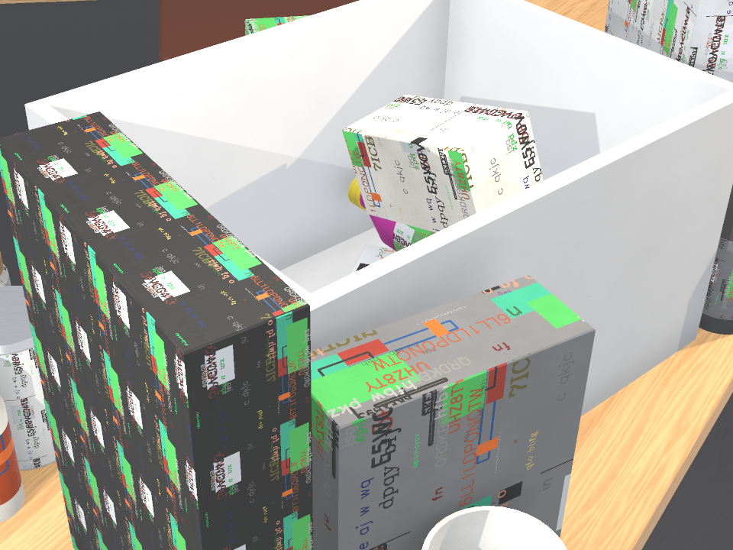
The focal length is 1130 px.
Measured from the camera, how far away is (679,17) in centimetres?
84.8

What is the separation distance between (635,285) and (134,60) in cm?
268.8

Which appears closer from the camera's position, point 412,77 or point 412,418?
point 412,418

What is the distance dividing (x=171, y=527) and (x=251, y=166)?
0.435 metres

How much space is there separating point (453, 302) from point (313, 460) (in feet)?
0.376

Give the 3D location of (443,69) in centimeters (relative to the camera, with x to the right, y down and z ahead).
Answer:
(6.9, -18.2, 100.1)

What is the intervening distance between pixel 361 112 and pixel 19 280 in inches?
62.55

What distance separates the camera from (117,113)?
78.8cm

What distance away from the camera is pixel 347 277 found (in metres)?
0.593

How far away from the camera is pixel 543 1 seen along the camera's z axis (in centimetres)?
150.4

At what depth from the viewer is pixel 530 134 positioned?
2.650 feet

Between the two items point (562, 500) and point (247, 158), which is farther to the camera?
point (247, 158)

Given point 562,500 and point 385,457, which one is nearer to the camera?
point 385,457

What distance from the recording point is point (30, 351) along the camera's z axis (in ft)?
2.369

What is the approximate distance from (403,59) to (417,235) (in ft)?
0.542

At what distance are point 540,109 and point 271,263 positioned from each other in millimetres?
261

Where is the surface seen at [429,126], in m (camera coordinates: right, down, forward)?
(0.046, -0.109, 0.827)

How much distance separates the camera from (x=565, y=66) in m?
0.894

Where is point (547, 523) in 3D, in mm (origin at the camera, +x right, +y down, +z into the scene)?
(107, 147, 666)

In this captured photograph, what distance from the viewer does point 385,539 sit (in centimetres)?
59.0

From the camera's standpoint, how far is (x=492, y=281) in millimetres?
669

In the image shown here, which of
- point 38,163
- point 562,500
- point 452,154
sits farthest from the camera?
point 452,154

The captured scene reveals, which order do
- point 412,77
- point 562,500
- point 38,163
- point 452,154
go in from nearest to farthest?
point 38,163 → point 562,500 → point 452,154 → point 412,77
